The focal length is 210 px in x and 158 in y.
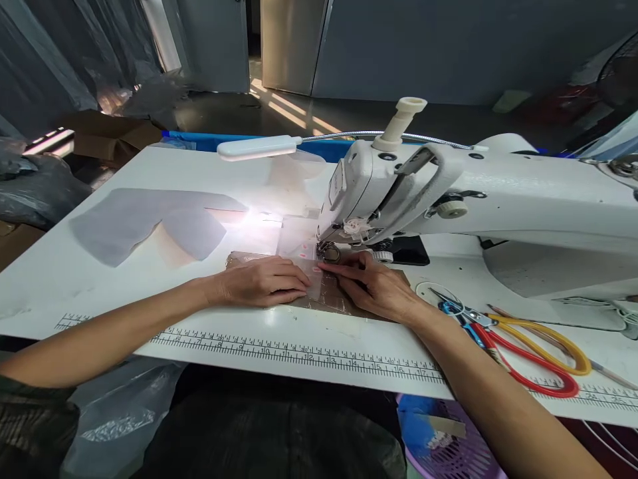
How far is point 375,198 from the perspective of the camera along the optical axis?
170 mm

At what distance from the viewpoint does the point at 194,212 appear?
340 millimetres

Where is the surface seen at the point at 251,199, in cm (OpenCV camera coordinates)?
(-13.3, -10.5, 39.0)

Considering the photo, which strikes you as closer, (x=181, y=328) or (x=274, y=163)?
(x=181, y=328)

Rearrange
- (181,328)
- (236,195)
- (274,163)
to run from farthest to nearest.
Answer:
(274,163) → (236,195) → (181,328)

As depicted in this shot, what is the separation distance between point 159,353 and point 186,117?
4003mm

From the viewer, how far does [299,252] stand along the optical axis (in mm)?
341

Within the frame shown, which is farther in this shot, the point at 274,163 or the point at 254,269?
the point at 274,163

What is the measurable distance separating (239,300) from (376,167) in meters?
0.222

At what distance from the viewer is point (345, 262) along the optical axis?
33.8 centimetres

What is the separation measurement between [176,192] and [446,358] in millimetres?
515

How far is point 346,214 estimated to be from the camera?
0.186 m

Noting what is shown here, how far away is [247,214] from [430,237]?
328 mm

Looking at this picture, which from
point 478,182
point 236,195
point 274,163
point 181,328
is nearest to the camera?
point 478,182

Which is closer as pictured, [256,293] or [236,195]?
[256,293]

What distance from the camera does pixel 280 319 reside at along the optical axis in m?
0.270

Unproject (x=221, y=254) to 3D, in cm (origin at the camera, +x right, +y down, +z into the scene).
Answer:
(-15.3, 3.3, 30.6)

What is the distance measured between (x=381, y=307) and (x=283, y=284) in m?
0.126

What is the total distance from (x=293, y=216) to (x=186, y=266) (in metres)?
0.214

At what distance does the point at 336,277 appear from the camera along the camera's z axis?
0.327 meters

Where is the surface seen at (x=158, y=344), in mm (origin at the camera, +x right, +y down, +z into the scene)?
(-189, 167, 215)

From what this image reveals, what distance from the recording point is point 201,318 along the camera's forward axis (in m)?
0.243

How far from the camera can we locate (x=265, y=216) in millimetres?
371
